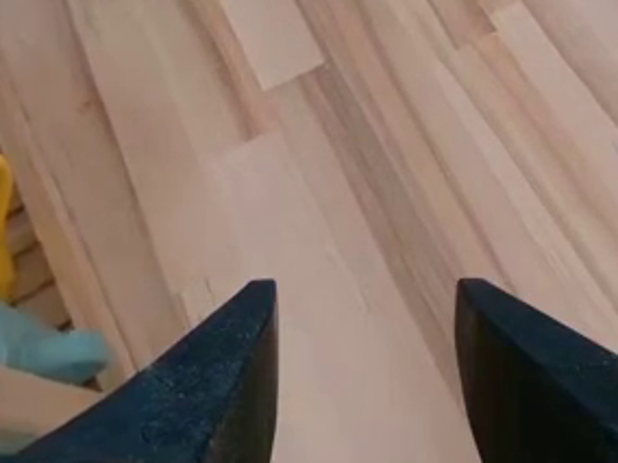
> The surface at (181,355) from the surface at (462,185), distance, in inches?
12.4 in.
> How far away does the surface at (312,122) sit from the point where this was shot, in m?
0.407 m.
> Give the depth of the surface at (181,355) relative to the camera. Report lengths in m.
0.080 m.
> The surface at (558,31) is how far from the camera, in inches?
15.7 in.
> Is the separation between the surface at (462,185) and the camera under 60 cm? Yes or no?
Yes.
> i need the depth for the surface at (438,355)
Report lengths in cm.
35.1 cm.
